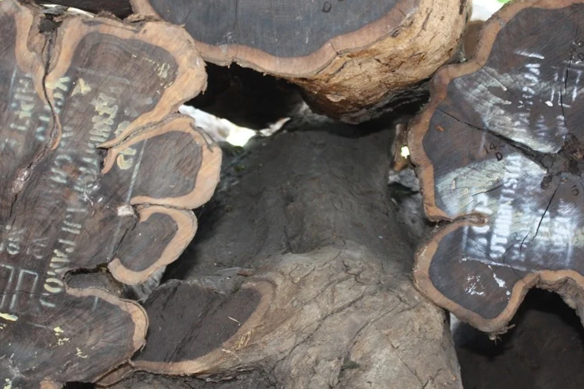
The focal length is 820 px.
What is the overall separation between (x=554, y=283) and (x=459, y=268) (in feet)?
0.87

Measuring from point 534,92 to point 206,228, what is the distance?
3.90 feet

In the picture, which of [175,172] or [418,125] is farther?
[418,125]

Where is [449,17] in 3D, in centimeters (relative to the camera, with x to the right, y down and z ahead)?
(41, -46, 210)

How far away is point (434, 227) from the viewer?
2320mm

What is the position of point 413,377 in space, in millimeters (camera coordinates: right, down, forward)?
(319, 480, 2162)

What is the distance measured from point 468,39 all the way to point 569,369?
4.88ft

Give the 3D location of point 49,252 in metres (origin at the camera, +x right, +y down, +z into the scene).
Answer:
(-0.56, 0.13, 1.92)

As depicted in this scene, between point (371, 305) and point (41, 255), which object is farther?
point (371, 305)

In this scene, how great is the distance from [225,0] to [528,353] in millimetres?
1714

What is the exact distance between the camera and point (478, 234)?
7.41 ft

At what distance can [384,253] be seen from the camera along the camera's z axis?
2.55m

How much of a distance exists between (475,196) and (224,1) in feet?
2.85

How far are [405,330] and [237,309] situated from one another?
46cm

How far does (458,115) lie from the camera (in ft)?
7.33

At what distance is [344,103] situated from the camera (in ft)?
8.10

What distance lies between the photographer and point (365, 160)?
10.1 ft

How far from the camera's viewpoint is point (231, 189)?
3.02 m

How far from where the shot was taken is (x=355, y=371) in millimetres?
2171

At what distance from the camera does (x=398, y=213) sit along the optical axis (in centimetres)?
304

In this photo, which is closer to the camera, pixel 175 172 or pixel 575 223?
pixel 175 172
